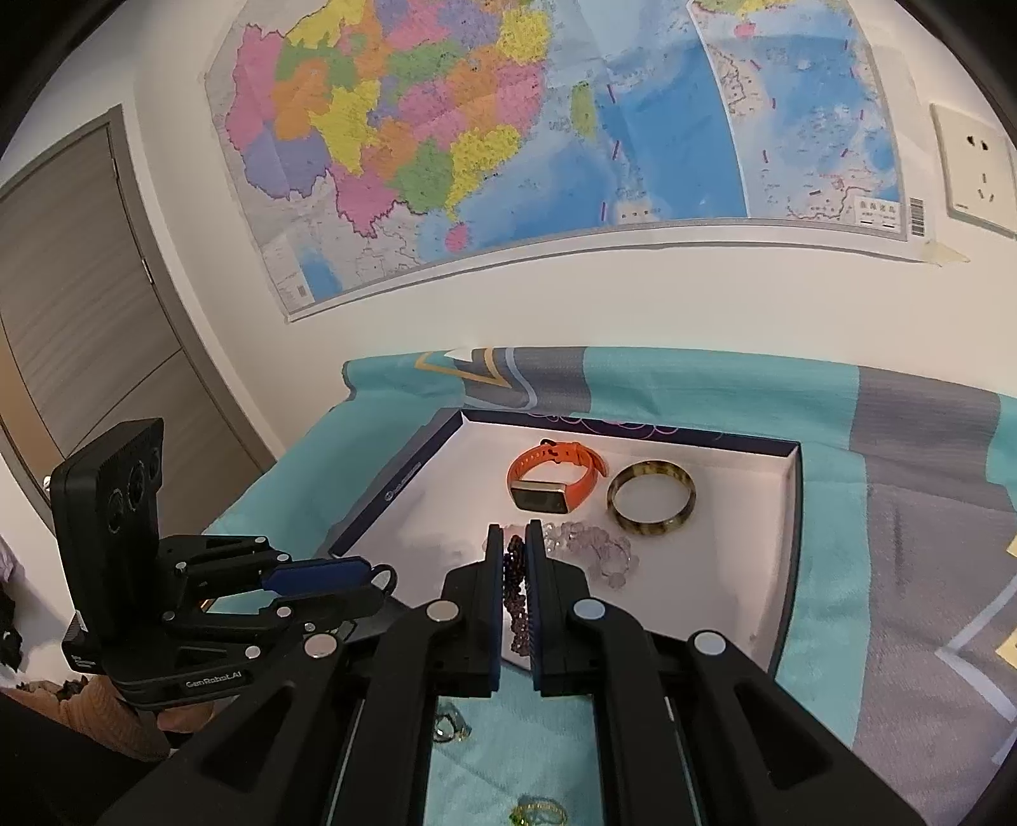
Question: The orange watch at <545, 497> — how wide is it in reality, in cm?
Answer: approximately 6.8 centimetres

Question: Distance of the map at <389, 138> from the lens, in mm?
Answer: approximately 307 millimetres

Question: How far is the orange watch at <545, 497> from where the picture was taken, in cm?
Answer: approximately 26.4 centimetres

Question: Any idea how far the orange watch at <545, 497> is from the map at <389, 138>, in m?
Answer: approximately 0.392 metres

